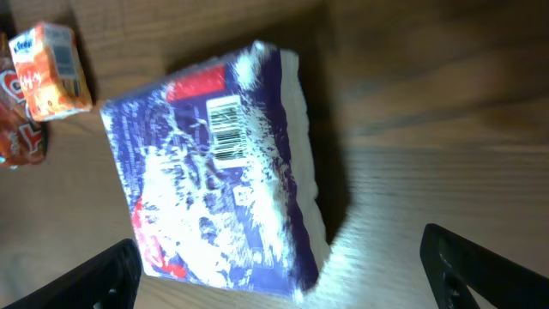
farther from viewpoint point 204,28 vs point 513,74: point 204,28
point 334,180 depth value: 0.170 m
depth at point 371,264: 0.172 m
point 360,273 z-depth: 0.177 m
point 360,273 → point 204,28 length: 0.190 m
